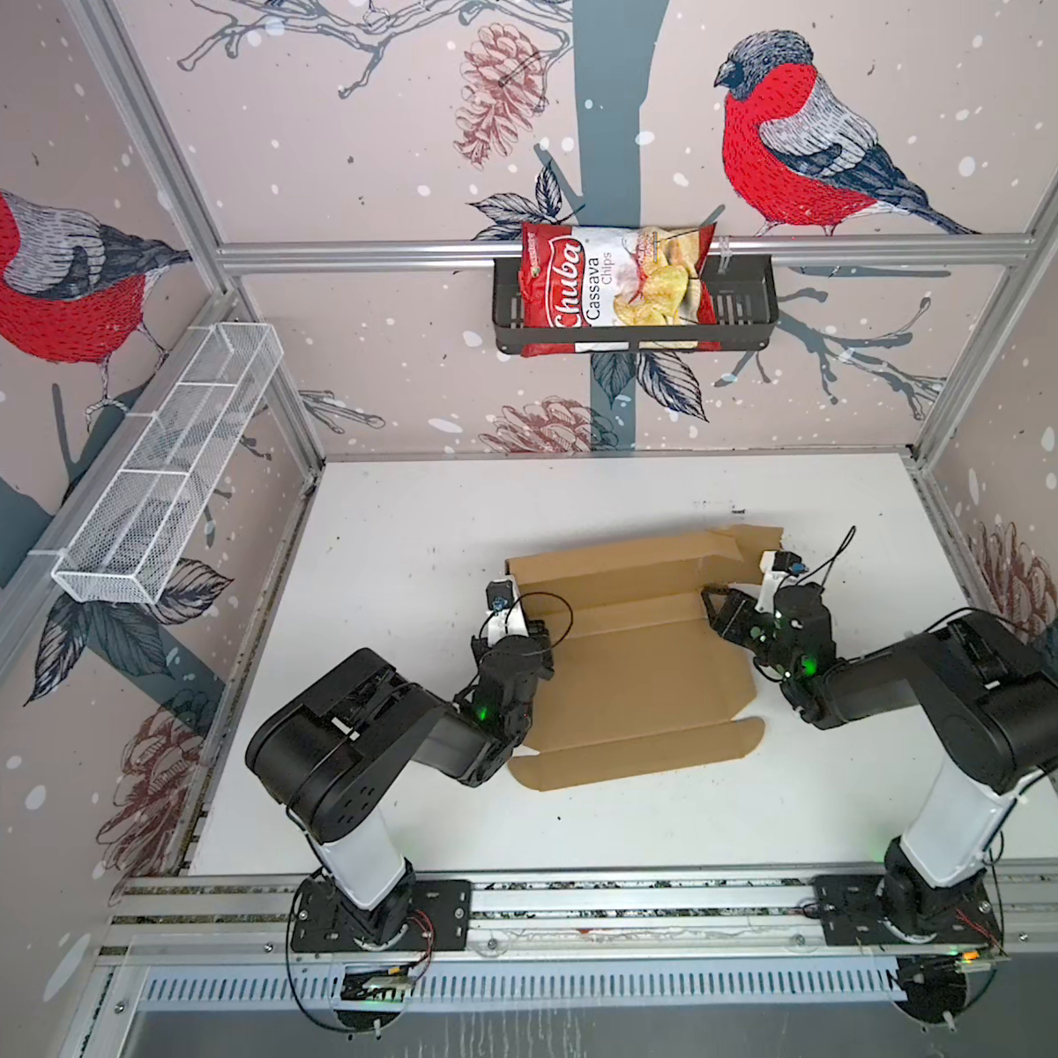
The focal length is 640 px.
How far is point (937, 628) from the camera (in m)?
0.580
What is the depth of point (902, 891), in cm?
65.5
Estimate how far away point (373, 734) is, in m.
0.490
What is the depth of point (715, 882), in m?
0.782
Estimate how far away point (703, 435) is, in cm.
125.3
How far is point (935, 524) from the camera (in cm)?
115.3
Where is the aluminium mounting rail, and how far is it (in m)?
(629, 912), 0.761 m
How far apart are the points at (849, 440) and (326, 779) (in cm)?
111.4
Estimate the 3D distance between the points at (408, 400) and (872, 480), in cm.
88.0
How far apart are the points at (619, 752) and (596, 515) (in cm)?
41.4
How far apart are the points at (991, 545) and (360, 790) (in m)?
1.058
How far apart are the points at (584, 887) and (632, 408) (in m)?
0.784
